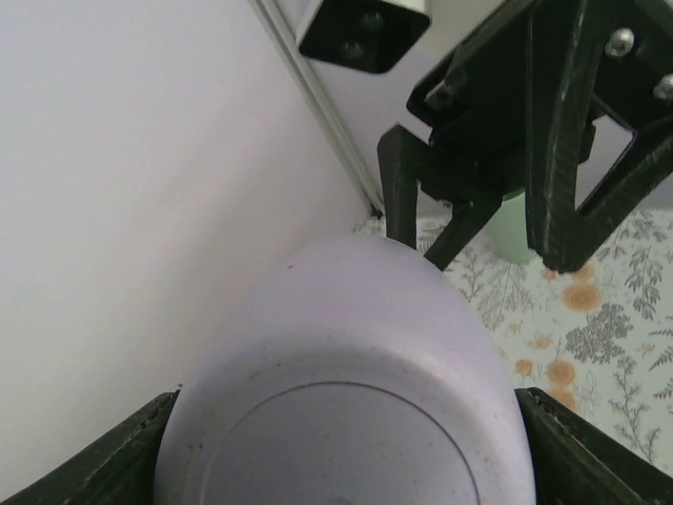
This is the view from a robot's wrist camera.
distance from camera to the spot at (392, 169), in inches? 8.0in
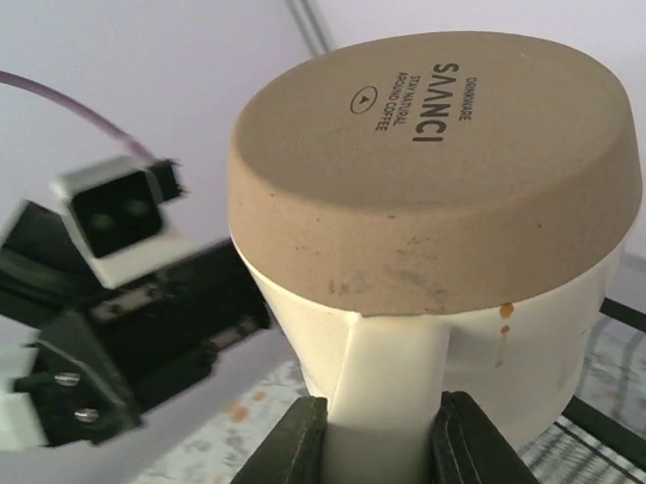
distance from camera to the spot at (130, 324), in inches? 11.3in
